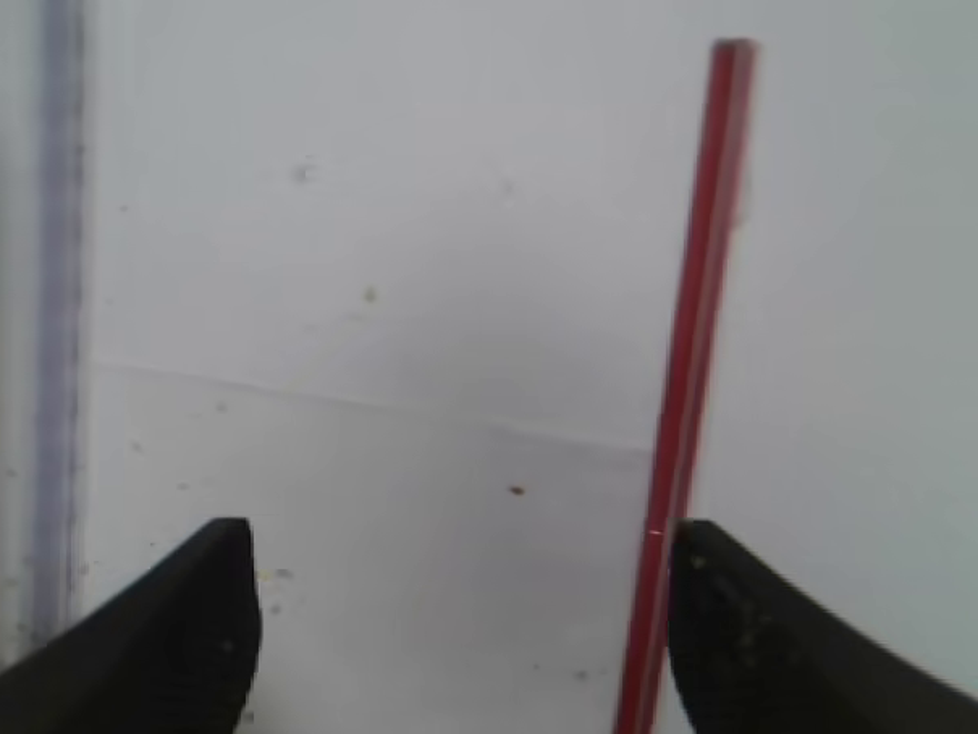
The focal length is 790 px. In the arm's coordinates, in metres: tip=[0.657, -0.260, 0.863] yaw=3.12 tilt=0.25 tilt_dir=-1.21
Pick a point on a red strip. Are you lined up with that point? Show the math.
Red strip: pixel (725, 125)
Where the gripper would land: (494, 436)
Error right in the picture ≈ 0.055 m
Error up in the picture ≈ 0.080 m
Picture right, in the arm's axes = (cos(yaw), sin(yaw)) = (cos(3.12), sin(3.12)) = (-1.000, 0.022)
Picture up, in the arm's axes = (-sin(yaw), cos(yaw)) = (-0.022, -1.000)
Move = error right × picture right + error up × picture up = 0.055 × (-1.000, 0.022) + 0.080 × (-0.022, -1.000) = (-0.057, -0.079) m
New position = tip + move = (0.657, -0.260) + (-0.057, -0.079) = (0.600, -0.339) m
Length of the move = √((-0.057)² + (-0.079)²) = 0.097 m
Lined up (within 0.02 m)? 0.097 ≥ 0.02, so no
